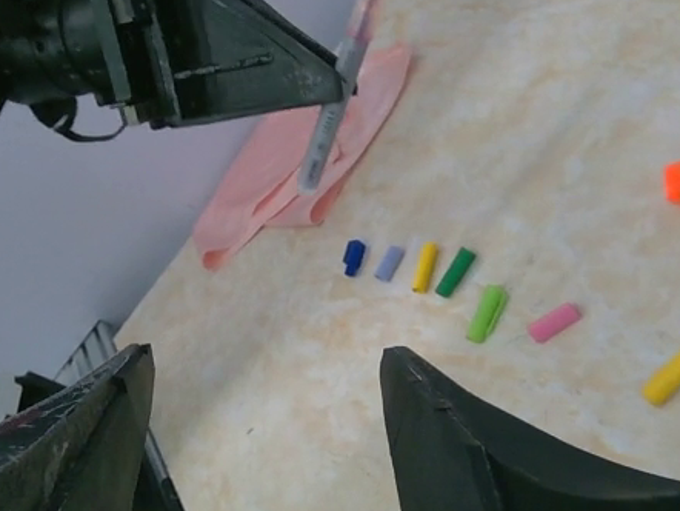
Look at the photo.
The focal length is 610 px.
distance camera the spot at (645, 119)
About 44.1 cm from the camera.

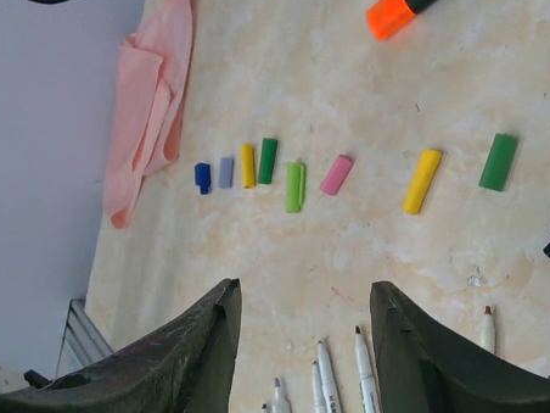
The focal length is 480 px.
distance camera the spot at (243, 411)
About 41.7 cm from the camera.

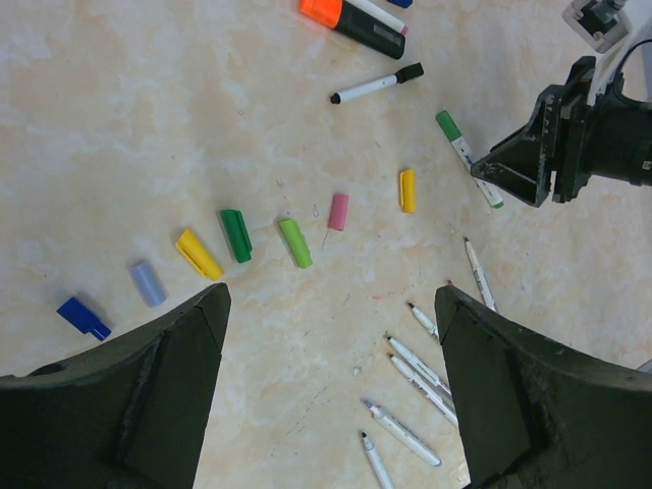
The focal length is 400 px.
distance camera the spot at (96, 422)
About 6.6 cm from the camera.

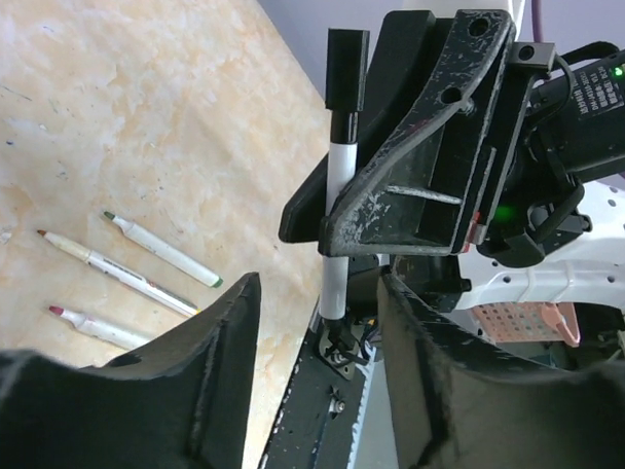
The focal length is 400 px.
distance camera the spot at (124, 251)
About 30.6 cm from the camera.

